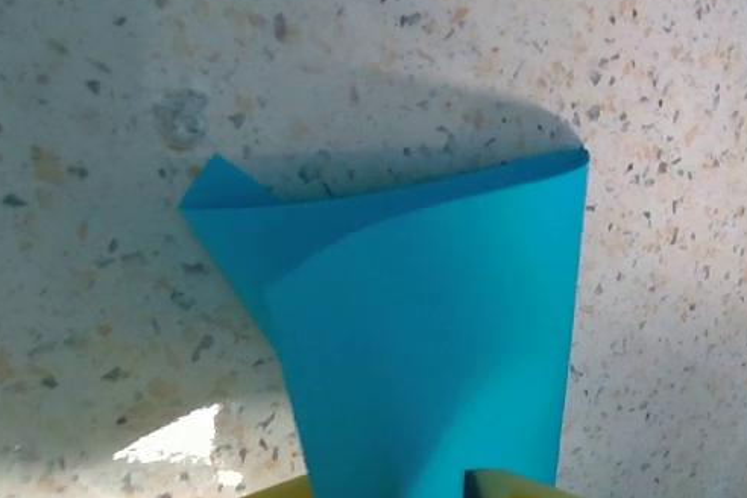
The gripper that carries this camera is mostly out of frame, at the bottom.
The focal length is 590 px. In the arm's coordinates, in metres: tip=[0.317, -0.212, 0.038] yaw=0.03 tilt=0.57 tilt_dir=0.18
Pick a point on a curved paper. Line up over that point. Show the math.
Curved paper: pixel (419, 312)
Where the gripper would land: (333, 406)
Gap right in the image ≈ 0.014 m
Gap up in the image ≈ 0.022 m
Image right, in the arm's axes = (cos(yaw), sin(yaw)) = (cos(0.03), sin(0.03)) = (1.000, 0.030)
Image up, in the arm's axes = (-sin(yaw), cos(yaw)) = (-0.030, 1.000)
Move = gap right × image right + gap up × image up = 0.014 × (1.000, 0.030) + 0.022 × (-0.030, 1.000) = (0.013, 0.022) m
Target = tip + move = (0.317, -0.212) + (0.013, 0.022) = (0.330, -0.190) m
Length of the move = √(0.013² + 0.022²) = 0.026 m
Lined up to begin with (within 0.02 m)? 0.026 ≥ 0.02, so no
